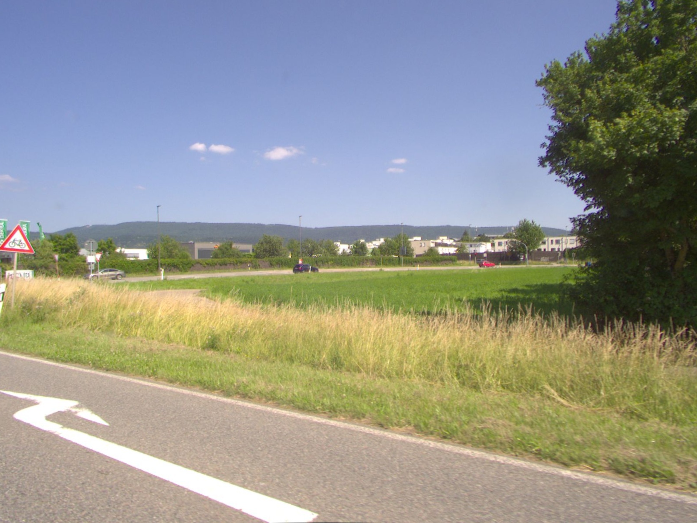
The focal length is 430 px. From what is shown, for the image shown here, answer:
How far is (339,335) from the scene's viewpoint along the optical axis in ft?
27.9

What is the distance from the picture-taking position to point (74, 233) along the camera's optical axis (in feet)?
252

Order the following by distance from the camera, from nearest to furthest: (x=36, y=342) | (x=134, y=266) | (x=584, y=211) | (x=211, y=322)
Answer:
(x=36, y=342), (x=211, y=322), (x=584, y=211), (x=134, y=266)

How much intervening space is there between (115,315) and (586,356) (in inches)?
411

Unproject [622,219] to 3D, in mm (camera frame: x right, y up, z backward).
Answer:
(6566, 978, -10722)

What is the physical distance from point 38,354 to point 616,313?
43.9 ft

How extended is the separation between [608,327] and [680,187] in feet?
14.8

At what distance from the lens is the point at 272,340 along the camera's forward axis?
794cm

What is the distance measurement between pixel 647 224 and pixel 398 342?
693cm

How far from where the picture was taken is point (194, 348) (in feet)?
27.3

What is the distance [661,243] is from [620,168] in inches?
126

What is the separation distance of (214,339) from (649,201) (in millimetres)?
9114

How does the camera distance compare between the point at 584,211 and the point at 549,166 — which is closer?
the point at 584,211

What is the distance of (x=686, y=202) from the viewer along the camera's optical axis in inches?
384

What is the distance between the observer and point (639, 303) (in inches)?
431

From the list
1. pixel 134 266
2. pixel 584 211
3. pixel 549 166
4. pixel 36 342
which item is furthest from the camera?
pixel 134 266

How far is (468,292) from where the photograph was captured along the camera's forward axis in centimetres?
3413

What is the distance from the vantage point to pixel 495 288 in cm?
3606

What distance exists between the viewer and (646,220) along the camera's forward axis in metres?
10.4

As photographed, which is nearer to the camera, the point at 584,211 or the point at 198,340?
the point at 198,340

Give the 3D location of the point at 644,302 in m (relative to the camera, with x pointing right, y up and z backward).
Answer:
(7.43, -1.01, -11.25)

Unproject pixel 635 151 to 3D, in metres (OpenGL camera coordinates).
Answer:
(5.57, 2.07, -8.72)

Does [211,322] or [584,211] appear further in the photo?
[584,211]
